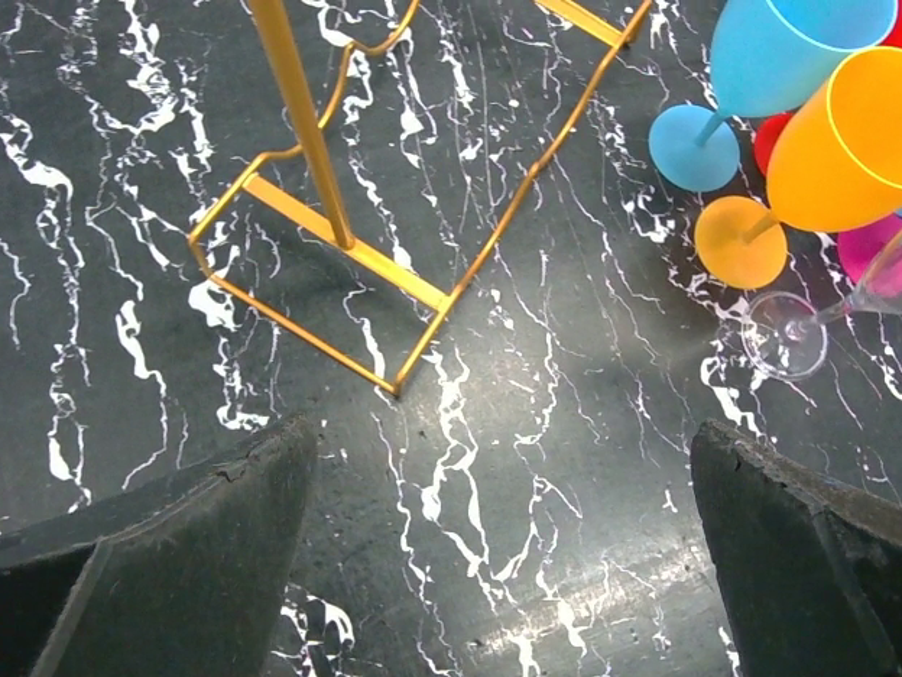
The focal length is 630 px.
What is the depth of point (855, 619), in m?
0.078
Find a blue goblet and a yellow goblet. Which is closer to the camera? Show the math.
Blue goblet: at (785, 39), depth ~ 32.5 cm
Yellow goblet: at (873, 145), depth ~ 37.0 cm
Compare the depths: 32.5 < 37.0
Closer to the camera: blue goblet
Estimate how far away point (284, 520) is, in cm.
12.9
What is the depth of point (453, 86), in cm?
46.8
